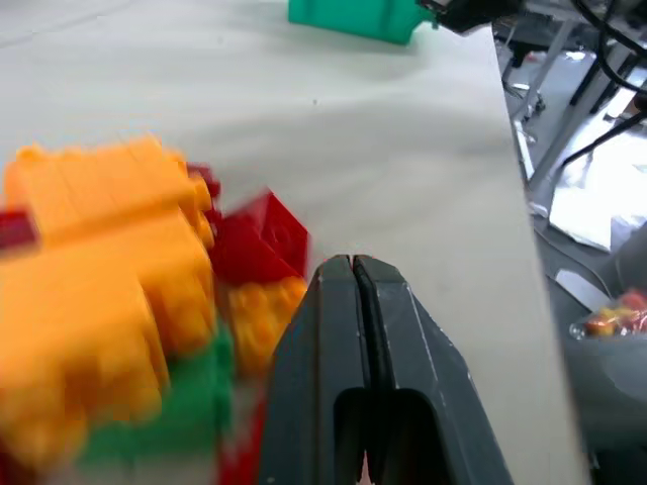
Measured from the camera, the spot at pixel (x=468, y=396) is 2.4 inches away.
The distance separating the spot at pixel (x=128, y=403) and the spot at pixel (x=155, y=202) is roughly 2.4 inches.
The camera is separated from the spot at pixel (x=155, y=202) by 5.0 inches.
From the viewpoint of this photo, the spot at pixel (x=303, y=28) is 17.9 inches away.
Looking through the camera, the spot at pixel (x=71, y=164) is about 5.2 inches away.
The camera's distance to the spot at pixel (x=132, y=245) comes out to 4.3 inches.
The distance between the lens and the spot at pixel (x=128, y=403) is 3.9 inches.
